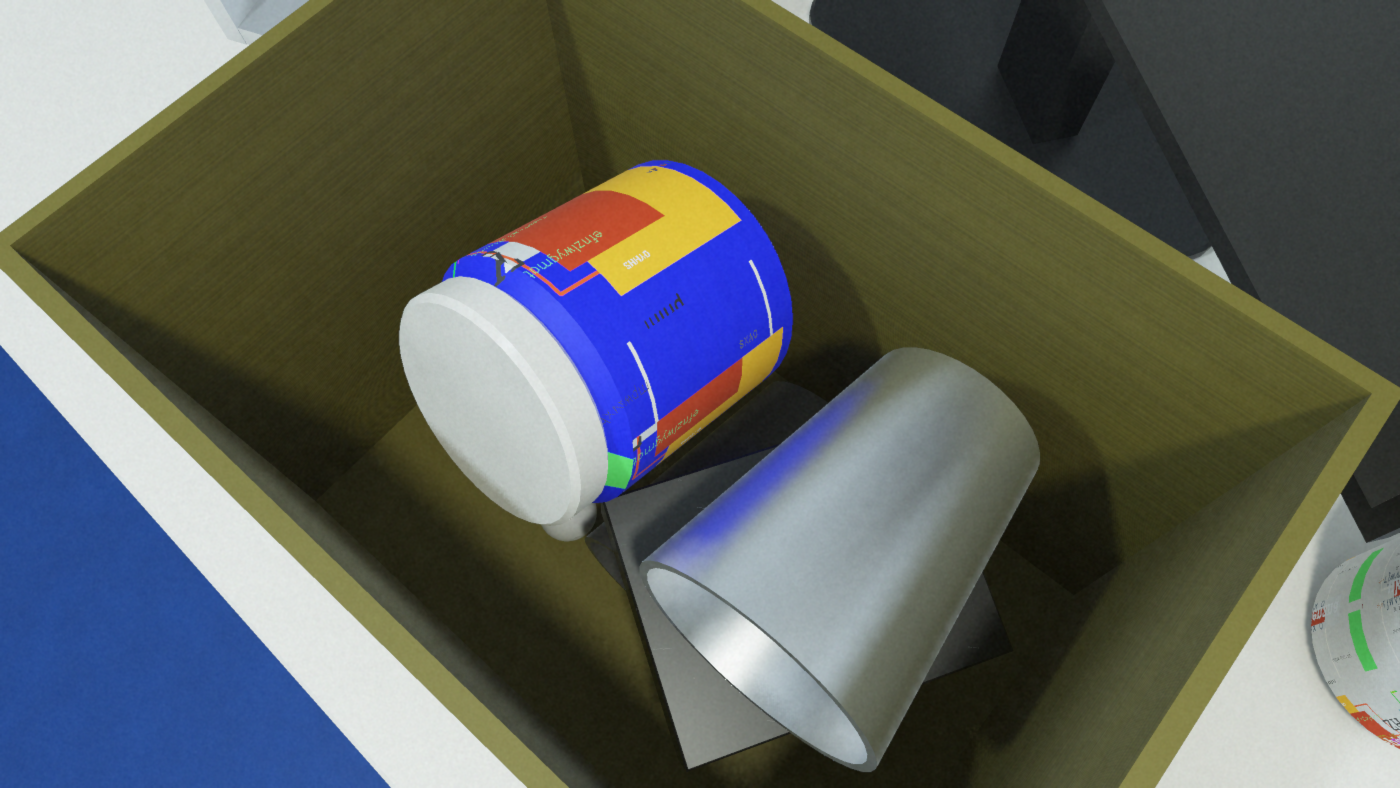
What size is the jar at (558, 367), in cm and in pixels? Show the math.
True size ≈ 12.6 cm
Edge pixels: (434, 433), (776, 252)
Size in the image = √((776 - 434)² + (433 - 252)²) = 387 px
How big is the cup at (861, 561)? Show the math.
True size ≈ 12.1 cm
Edge pixels: (735, 688), (1016, 407)
Size in the image = √((1016 - 735)² + (688 - 407)²) = 397 px
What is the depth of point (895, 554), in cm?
25.3
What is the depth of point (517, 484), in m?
0.306
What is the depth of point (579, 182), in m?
0.470
